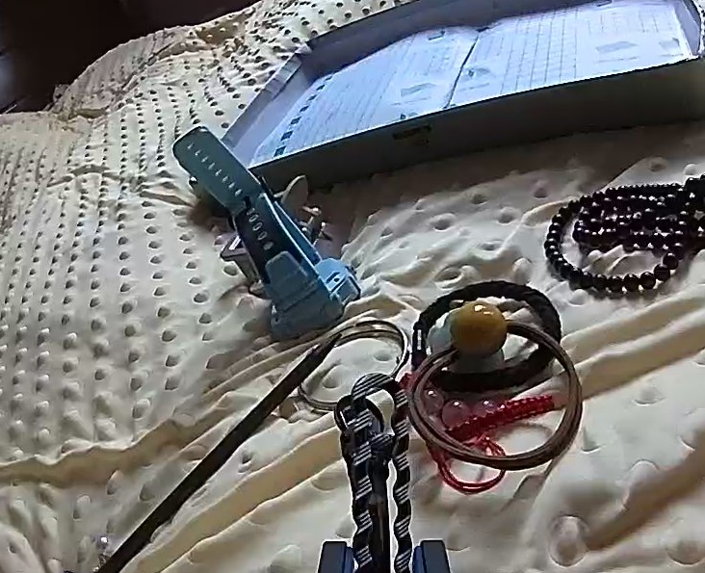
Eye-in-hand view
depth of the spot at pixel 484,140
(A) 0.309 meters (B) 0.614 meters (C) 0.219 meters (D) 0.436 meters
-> A
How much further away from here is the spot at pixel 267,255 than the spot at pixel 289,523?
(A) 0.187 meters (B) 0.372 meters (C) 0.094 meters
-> C
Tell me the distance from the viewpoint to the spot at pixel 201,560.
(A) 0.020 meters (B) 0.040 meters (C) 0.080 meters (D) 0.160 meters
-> D
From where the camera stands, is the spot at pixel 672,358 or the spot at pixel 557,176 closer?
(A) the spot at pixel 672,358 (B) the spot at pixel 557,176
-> A
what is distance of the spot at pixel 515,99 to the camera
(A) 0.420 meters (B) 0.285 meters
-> B
